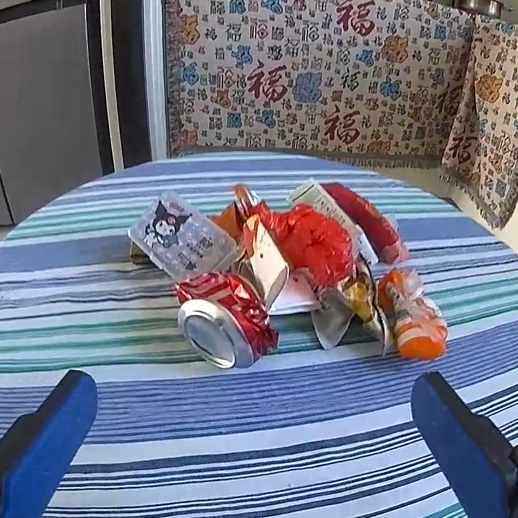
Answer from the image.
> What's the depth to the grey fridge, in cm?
96.4 cm
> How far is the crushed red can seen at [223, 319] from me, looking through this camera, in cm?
25.5 cm
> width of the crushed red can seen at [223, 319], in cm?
6.1 cm
